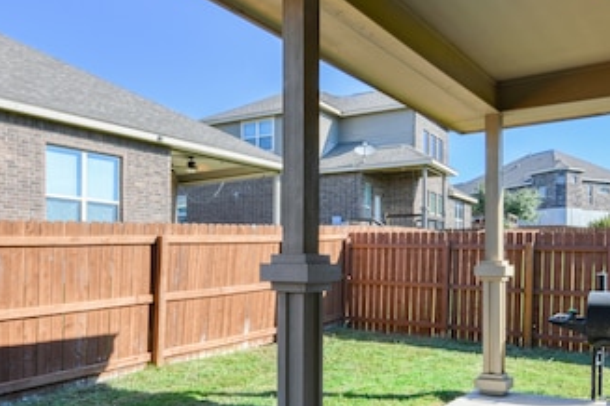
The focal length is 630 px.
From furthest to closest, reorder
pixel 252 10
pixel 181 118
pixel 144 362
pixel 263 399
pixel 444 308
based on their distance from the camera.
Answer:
pixel 181 118, pixel 444 308, pixel 144 362, pixel 263 399, pixel 252 10

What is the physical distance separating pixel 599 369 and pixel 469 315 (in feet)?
13.7

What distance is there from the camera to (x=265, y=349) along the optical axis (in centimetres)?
832

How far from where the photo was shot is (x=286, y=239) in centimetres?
299

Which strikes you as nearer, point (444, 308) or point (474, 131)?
point (474, 131)

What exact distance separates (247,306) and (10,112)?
415 centimetres

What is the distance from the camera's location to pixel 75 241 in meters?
6.17

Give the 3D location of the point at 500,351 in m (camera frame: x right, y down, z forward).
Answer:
(1.74, 1.32, 5.42)

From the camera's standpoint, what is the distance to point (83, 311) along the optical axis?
6180mm

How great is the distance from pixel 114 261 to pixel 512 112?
419cm

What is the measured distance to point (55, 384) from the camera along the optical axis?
584cm

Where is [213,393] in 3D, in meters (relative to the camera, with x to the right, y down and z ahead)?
(-0.84, 1.77, 5.66)

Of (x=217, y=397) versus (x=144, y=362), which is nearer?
(x=217, y=397)

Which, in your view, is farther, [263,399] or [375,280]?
[375,280]

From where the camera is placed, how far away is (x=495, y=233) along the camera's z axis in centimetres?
558

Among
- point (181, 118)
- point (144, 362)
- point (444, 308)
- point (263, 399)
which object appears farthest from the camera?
point (181, 118)

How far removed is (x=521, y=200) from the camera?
28.6m

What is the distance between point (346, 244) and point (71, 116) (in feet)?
15.5

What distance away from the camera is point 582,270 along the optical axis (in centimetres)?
871

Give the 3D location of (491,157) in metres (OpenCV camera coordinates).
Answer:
(1.66, -0.39, 5.58)

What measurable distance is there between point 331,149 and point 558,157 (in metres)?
18.8

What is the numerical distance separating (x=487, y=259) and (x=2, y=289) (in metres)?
4.31

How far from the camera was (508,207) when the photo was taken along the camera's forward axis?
28635 millimetres
